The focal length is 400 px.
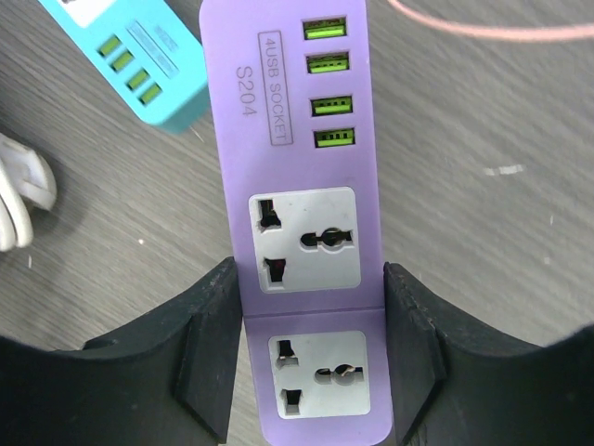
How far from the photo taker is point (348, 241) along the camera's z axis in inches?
5.03

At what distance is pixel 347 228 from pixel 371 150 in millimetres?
25

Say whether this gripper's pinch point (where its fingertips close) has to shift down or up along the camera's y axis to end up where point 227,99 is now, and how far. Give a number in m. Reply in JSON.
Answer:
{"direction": "up", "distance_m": 0.055}

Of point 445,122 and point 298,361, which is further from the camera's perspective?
point 445,122

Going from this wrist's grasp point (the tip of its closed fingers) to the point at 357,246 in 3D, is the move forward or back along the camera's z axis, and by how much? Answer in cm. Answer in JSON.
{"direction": "back", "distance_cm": 2.3}

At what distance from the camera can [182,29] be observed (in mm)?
206

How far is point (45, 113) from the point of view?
9.57 inches

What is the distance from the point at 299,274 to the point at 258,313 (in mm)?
19

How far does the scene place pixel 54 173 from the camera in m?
0.246

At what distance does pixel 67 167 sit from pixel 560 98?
29.4 cm

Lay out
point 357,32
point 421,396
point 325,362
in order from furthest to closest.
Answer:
1. point 325,362
2. point 357,32
3. point 421,396

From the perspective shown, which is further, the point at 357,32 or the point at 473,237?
the point at 473,237

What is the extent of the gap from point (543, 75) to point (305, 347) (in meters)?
0.211

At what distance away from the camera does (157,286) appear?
247mm

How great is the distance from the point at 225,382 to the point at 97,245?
166 mm

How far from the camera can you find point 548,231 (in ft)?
0.760

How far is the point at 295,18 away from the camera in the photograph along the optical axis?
0.113 metres

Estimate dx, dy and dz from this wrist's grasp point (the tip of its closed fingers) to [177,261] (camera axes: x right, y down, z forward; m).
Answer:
(-0.077, 0.004, 0.096)

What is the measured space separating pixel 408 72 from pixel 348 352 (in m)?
0.169

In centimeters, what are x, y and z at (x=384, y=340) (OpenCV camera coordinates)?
(2.9, 3.9, 13.2)

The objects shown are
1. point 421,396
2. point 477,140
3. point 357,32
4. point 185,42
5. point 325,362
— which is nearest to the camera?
point 421,396

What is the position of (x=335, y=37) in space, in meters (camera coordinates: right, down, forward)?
(0.011, -0.053, 0.113)

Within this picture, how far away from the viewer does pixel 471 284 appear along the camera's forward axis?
0.776 feet

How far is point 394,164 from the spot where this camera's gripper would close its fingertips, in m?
0.113

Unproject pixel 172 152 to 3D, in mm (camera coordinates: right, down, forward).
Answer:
(-73, -41, 241)

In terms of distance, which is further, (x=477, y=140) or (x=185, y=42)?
(x=477, y=140)

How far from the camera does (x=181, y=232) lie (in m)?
0.244
